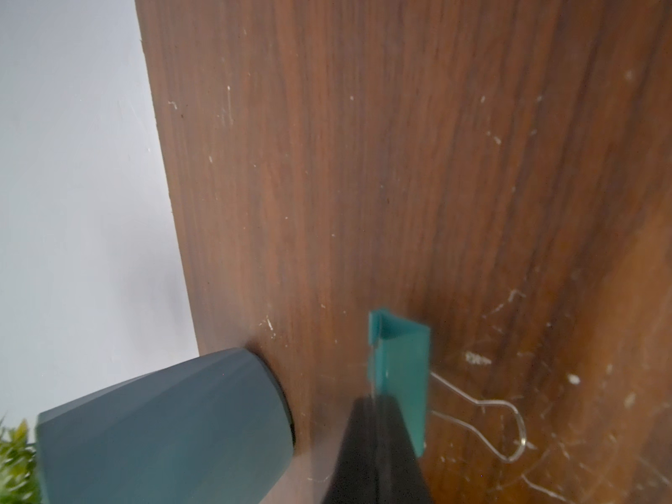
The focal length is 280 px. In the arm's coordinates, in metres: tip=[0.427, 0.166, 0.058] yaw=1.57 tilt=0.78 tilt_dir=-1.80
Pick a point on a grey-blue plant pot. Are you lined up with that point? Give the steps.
Grey-blue plant pot: at (165, 428)
Spot straight below the gripper: (426, 361)
Offset right in the image ≈ -0.122 m
Offset up in the image ≈ -0.064 m
Image right, in the arm's axes = (cos(yaw), sin(yaw)) = (cos(1.57), sin(1.57)) = (0.001, 1.000)
Image up, in the arm's axes = (-sin(yaw), cos(yaw)) = (-1.000, 0.001)
Move = offset right · image right + offset up · image up = -0.122 · (0.001, 1.000) + (-0.064) · (-1.000, 0.001) = (0.064, -0.122) m
Goal = tip + move = (0.427, 0.166) + (0.064, -0.122) = (0.491, 0.044) m
Length of the move = √(0.064² + (-0.122)²) = 0.138 m
Lined up (within 0.02 m)? 0.138 ≥ 0.02, so no
